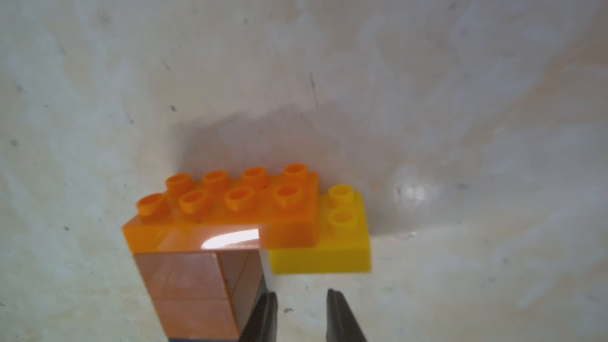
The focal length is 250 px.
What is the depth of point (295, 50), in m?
0.085
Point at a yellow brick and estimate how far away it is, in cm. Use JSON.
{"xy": [342, 251], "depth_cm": 7.5}
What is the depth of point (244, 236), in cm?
7.6
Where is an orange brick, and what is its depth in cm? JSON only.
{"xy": [256, 210], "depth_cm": 8.0}
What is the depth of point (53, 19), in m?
0.092
